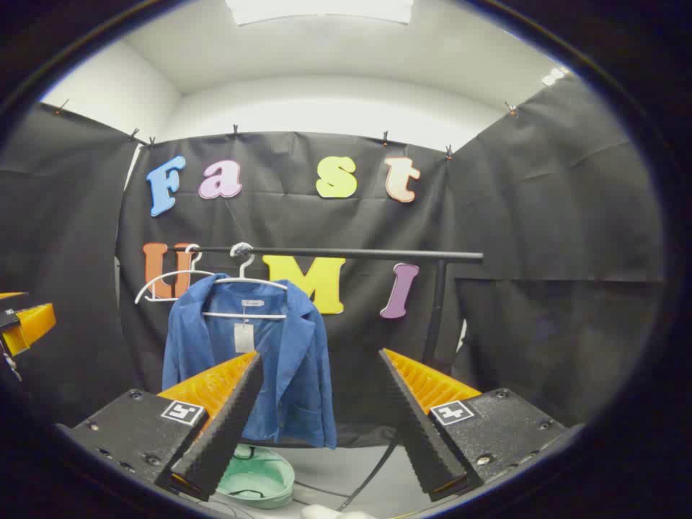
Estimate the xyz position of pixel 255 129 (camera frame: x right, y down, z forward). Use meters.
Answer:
(-0.263, -0.461, 0.569)

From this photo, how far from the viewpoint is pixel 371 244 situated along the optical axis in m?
0.482

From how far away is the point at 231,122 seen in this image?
565 millimetres

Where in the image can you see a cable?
[317,491]

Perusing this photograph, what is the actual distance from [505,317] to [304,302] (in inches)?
12.70

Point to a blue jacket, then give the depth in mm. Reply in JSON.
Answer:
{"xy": [296, 360], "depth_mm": 169}

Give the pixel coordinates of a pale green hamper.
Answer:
(260, 478)

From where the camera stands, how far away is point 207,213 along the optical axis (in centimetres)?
45.6

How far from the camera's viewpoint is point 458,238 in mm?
446

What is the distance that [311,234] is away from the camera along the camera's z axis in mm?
475

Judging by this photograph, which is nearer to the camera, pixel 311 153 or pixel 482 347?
pixel 482 347

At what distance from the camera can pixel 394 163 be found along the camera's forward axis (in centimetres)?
49.7

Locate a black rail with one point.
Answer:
(360, 254)

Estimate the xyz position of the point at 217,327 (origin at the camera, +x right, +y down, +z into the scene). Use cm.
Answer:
(-12.5, 7.7, 19.4)

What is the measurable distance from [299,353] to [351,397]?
42.0 cm

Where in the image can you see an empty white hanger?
[169,281]

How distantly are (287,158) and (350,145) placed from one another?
15.6cm

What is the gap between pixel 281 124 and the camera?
581 mm

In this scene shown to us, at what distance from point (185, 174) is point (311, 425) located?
63.8cm

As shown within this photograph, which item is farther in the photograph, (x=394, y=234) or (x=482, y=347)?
(x=394, y=234)

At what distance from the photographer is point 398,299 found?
0.473m
